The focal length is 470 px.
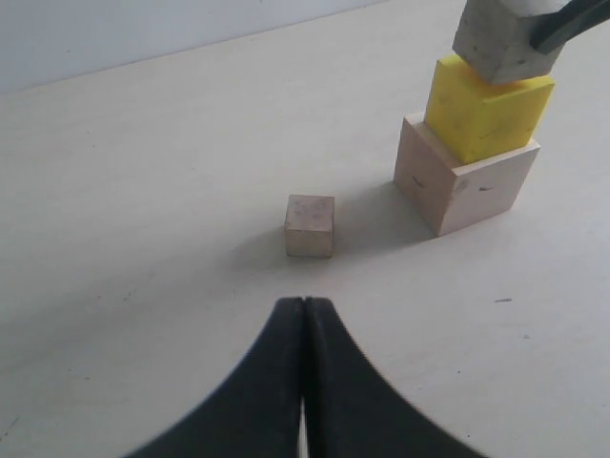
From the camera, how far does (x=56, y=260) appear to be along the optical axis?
0.421m

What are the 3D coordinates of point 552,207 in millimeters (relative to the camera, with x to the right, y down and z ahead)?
(232, 0, 440)

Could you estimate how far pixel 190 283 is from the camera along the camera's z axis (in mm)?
400

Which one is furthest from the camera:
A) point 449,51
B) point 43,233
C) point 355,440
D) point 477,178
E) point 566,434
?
point 449,51

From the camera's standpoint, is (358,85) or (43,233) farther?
(358,85)

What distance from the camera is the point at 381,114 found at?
1.765ft

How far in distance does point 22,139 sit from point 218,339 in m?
0.349

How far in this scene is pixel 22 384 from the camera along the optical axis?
35.1cm

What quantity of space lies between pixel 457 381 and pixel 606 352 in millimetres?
115

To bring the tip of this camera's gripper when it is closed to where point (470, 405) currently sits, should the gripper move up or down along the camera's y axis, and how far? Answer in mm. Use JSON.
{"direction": "down", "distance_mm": 105}

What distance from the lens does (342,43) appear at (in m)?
0.640

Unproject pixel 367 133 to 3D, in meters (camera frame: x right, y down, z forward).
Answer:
(0.071, -0.082, 0.518)

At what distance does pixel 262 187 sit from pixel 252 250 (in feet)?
0.253

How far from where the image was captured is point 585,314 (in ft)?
1.213

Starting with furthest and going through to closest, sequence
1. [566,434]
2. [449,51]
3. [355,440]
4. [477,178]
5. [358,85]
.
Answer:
1. [449,51]
2. [358,85]
3. [477,178]
4. [566,434]
5. [355,440]

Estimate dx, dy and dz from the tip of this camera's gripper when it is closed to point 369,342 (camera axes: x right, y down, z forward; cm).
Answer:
(4.9, 7.1, 24.1)

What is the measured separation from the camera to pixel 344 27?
26.23 inches

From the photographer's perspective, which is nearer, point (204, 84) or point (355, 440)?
point (355, 440)

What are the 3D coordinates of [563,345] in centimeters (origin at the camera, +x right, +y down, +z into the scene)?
(19.5, 10.3, 35.4)

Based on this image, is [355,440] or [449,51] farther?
[449,51]

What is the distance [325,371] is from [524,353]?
32.3cm

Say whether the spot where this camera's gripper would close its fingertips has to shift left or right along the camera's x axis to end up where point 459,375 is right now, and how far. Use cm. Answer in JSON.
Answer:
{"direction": "right", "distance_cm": 11.2}

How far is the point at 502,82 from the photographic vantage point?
1.059 ft

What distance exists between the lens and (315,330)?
9.7cm

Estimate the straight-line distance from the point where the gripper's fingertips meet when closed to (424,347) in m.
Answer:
0.264

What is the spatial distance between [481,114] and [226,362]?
0.259 meters

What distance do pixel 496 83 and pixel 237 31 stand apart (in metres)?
0.431
